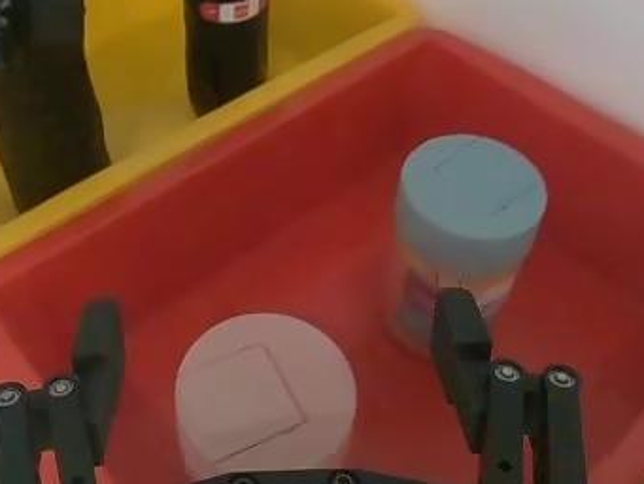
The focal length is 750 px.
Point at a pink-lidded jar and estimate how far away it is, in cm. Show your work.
Location: (267, 407)
Opposite edges: (174, 400), (354, 384)
Apparent span = sqrt((354 - 174)**2 + (400 - 384)**2) = 181 px
Actual span ~ 4.8 cm
Distance from the camera = focal length * actual span / apparent span = 750 * 4.8 / 181 = 19.9 cm
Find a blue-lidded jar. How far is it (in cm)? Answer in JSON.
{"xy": [467, 218], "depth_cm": 24.0}
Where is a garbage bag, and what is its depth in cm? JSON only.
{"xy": [27, 57], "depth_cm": 27.0}
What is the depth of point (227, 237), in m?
0.314
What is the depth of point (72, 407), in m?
0.144
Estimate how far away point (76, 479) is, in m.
0.131
